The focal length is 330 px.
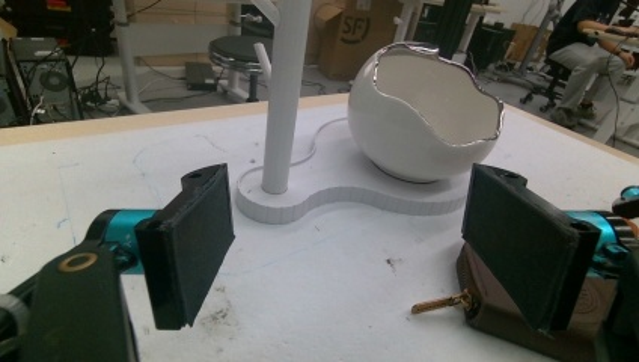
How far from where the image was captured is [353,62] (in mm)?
2513

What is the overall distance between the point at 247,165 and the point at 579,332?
0.870 ft

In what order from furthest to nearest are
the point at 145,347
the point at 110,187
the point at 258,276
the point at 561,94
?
1. the point at 561,94
2. the point at 110,187
3. the point at 258,276
4. the point at 145,347

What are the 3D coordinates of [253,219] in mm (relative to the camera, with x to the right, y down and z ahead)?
(-49, 29, 246)

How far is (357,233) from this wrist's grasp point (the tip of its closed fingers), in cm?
14.5

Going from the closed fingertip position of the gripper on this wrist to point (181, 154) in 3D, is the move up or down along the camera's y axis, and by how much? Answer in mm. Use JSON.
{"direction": "up", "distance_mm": 32}

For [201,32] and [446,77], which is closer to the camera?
[446,77]

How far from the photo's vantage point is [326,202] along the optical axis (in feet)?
0.91

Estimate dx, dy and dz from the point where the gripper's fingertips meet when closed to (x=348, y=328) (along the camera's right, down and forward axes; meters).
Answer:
(0.007, 0.076, 0.072)

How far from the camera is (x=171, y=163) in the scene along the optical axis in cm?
28.7

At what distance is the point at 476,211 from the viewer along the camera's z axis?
9.9cm

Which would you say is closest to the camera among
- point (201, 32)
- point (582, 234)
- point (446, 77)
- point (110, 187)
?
point (582, 234)

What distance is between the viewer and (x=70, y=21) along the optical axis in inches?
78.55

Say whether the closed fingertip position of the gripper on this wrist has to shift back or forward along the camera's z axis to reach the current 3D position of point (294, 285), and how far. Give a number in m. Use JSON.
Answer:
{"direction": "forward", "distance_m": 0.090}

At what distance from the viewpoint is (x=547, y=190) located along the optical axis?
1.200 ft

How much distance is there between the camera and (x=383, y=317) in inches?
7.68

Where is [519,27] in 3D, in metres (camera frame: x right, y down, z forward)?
(2.113, -1.624, 3.438)

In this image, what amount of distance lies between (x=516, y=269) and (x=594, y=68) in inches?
131.30

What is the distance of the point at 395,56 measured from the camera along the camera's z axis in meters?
0.30

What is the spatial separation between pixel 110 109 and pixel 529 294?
1.92 m

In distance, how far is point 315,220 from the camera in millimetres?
257

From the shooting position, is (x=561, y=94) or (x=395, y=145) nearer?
(x=395, y=145)

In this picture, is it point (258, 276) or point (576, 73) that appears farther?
point (576, 73)

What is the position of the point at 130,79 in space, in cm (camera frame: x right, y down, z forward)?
(-92.0, -49.5, 157.7)

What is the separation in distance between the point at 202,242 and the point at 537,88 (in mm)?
3864

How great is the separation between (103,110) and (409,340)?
6.068 ft

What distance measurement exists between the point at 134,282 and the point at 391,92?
273 millimetres
